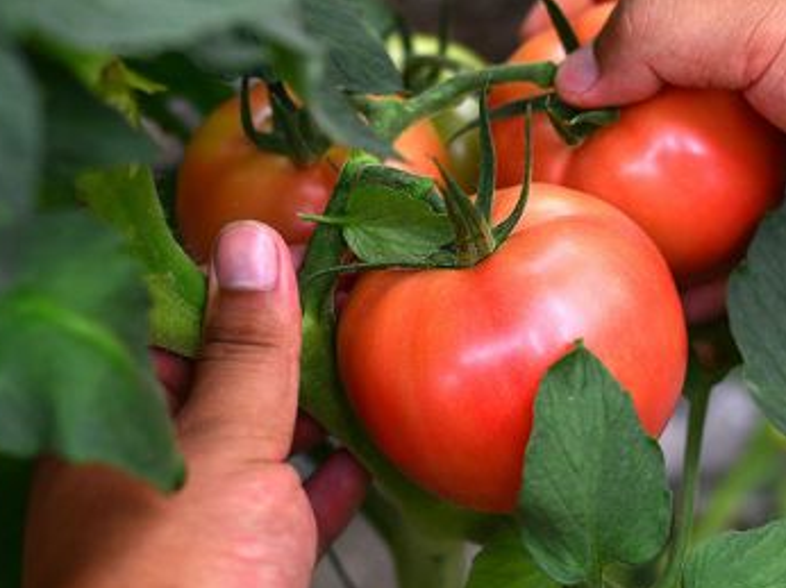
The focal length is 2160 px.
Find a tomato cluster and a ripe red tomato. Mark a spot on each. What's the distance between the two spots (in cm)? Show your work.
Tomato cluster: at (532, 280), depth: about 45.1 cm
Ripe red tomato: at (507, 339), depth: about 44.8 cm
Difference in the image plane: about 1.3 cm
Depth difference = 45.1 - 44.8 = 0.3 cm
Distance = sqrt(difference in the image plane^2 + depth difference^2) = sqrt(1.3^2 + 0.3^2) = 1.3 cm
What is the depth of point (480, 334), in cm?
44.9
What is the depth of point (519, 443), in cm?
45.3
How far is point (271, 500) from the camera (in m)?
0.422
